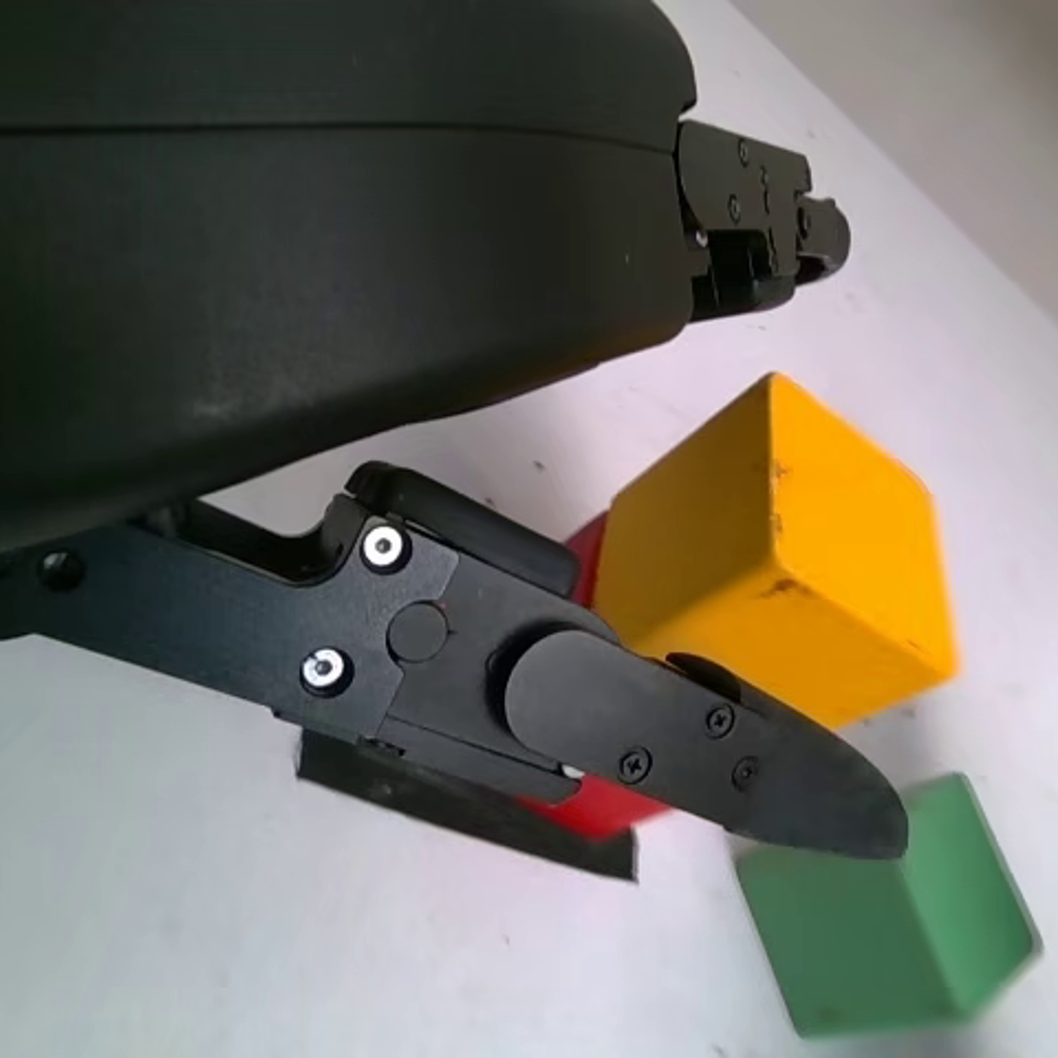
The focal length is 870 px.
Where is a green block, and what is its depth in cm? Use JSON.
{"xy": [878, 946], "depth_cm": 20.1}
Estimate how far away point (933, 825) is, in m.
0.210
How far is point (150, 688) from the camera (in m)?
0.148
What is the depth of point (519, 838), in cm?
18.4
